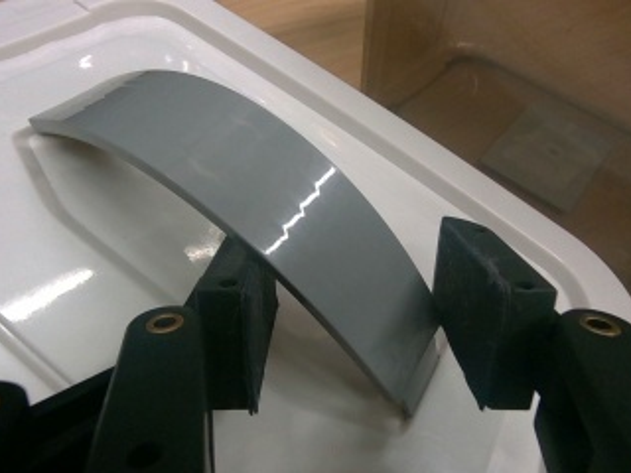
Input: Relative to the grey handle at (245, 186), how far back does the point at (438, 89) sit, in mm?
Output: around 170 mm
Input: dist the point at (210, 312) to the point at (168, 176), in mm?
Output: around 31 mm
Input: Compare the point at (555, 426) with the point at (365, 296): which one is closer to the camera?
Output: the point at (555, 426)
